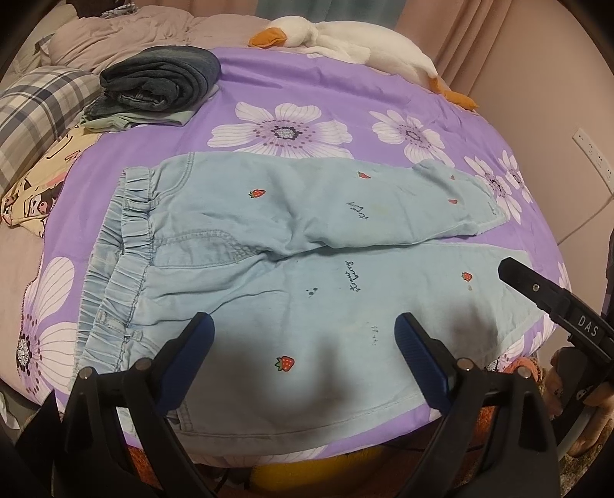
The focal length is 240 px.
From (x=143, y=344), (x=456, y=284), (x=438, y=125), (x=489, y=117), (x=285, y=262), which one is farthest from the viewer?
(x=489, y=117)

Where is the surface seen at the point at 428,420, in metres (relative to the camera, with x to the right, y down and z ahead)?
(0.128, 0.182, 0.177)

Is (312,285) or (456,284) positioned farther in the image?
(456,284)

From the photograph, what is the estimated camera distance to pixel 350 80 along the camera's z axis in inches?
19.05

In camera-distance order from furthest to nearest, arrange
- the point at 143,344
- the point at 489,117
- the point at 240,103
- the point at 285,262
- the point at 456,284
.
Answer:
the point at 489,117
the point at 240,103
the point at 456,284
the point at 285,262
the point at 143,344

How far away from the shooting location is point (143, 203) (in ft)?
0.625

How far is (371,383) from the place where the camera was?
181 mm

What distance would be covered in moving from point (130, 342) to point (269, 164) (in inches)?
9.74

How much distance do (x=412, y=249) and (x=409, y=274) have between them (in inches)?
1.52

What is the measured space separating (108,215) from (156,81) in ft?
0.830

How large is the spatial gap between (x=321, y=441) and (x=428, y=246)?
26.1cm

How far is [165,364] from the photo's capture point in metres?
0.068

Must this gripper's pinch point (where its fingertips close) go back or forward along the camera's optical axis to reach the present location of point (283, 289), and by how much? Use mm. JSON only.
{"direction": "forward", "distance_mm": 74}

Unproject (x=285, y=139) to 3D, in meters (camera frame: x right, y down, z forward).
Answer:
(-0.035, -0.176, 0.343)

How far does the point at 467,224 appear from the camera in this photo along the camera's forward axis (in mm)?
300

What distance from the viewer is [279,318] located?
0.192m

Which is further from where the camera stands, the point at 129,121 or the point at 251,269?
the point at 129,121

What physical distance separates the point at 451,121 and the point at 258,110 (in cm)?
61.8

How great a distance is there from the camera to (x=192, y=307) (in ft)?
0.573

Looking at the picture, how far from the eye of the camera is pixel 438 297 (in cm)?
24.7

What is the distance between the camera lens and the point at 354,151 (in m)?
0.366

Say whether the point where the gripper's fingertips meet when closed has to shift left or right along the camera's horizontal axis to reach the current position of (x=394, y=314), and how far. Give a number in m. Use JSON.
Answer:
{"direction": "right", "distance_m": 0.089}

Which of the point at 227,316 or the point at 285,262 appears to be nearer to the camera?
the point at 227,316

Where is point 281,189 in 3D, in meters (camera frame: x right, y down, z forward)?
(-0.028, -0.066, 0.246)

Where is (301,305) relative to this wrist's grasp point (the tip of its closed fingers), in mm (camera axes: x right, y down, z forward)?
(-5, 15, 75)

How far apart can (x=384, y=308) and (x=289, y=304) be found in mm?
96

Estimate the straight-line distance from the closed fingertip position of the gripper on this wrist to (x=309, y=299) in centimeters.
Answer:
8.0
